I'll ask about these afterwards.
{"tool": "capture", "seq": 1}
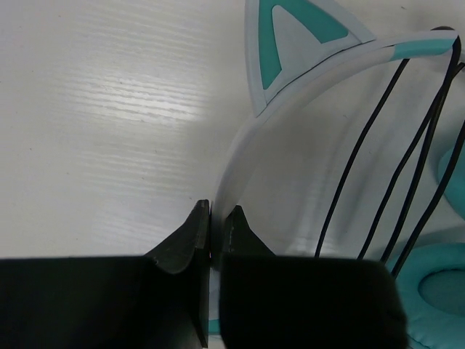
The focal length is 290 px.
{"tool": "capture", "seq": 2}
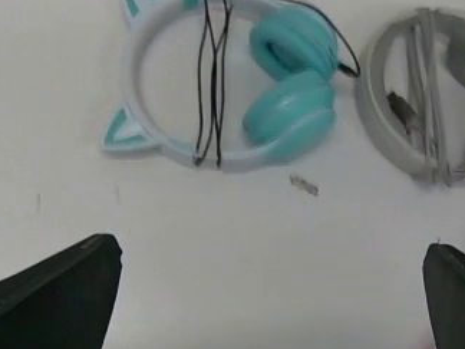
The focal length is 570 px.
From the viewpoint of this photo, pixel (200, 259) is 50.0cm away.
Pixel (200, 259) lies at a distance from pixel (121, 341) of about 9.3cm.
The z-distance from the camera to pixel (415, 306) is 52.9cm.
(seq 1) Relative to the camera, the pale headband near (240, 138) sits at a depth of 11.9cm.
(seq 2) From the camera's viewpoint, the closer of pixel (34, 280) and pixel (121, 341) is pixel (34, 280).
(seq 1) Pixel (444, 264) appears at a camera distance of 16.9cm.
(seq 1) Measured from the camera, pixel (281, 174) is 18.3cm away.
